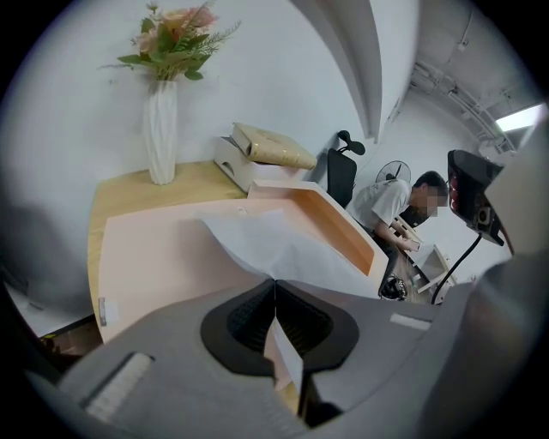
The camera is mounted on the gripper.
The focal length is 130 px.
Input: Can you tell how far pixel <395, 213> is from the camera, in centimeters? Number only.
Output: 65.0
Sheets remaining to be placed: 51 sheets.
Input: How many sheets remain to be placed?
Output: There are 51 sheets remaining to be placed.
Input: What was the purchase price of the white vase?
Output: The price of the vase cannot be determined from the photo.
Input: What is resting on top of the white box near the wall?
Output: A yellowish, book-like object
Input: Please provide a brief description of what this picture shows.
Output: A dark-jawed gripper is positioned before a table holding a pale pink, tray-like container with a white sheet, a vase of flowers and a white box, while a person leans over in the background.
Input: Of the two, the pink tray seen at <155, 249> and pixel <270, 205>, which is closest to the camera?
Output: pink tray seen at <155, 249>
